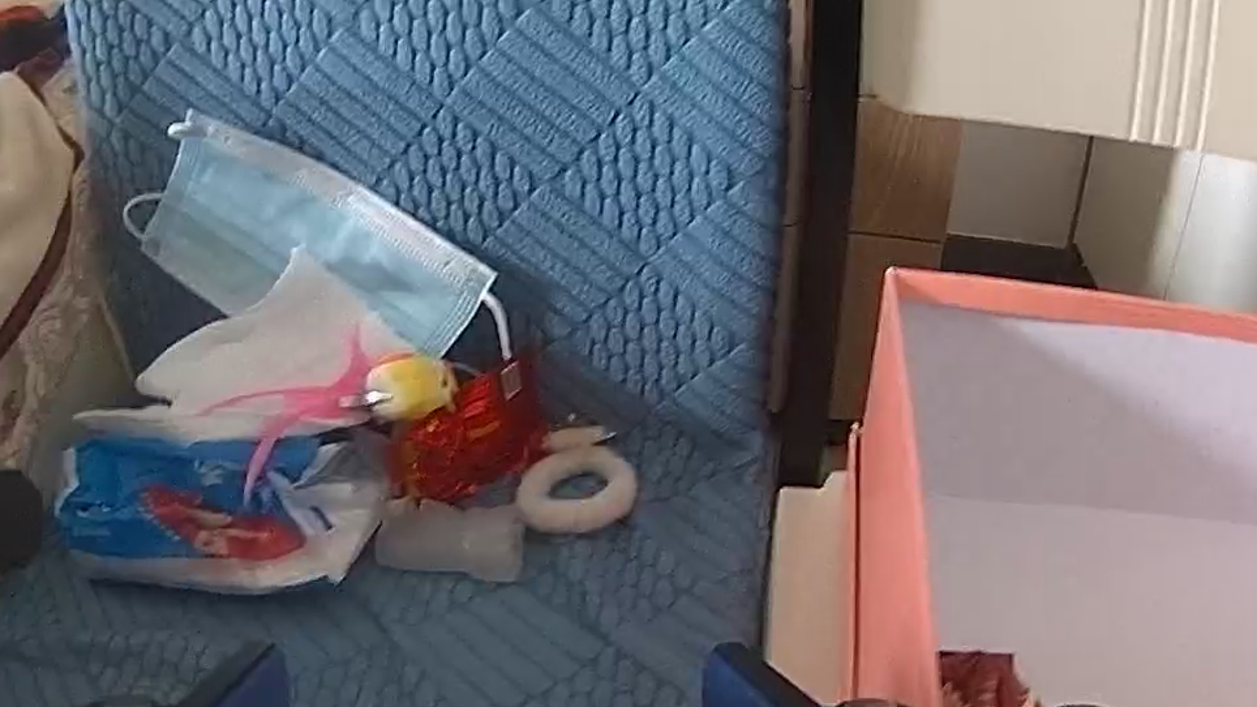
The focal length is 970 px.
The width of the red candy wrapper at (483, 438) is 4.3cm.
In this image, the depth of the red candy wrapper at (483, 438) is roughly 44.2cm.
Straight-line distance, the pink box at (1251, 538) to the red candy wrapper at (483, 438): 39.0cm.
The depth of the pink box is 37.3cm.
